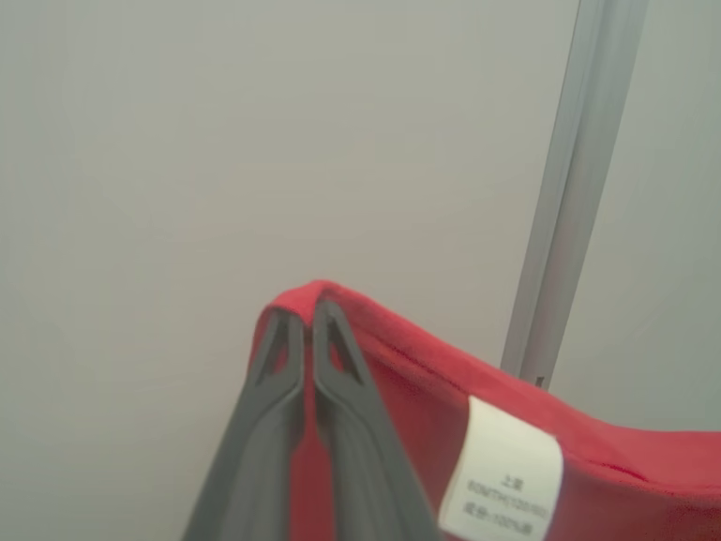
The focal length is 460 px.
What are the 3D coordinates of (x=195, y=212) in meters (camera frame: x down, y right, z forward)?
(-0.039, -0.114, 0.311)

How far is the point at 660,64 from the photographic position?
410 millimetres

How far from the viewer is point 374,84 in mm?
326

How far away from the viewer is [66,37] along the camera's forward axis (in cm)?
24.8

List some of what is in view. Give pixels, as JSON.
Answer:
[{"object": "red garment", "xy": [698, 514]}]

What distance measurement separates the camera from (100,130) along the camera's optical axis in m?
0.27

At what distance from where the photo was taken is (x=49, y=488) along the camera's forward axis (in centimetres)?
33.3

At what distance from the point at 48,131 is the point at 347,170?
0.20 meters

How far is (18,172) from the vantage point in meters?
0.26

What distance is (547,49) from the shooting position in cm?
36.5

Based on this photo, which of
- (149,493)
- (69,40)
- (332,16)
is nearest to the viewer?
(69,40)

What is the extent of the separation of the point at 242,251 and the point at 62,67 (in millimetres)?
161

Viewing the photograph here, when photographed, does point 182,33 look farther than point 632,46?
No

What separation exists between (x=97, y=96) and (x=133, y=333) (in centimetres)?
16.3

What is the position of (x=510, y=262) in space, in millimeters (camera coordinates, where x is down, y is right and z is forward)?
(-7, 131, 426)

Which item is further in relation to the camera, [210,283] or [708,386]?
[708,386]

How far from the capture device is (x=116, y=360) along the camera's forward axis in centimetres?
32.3

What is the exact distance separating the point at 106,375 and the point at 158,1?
0.26 m
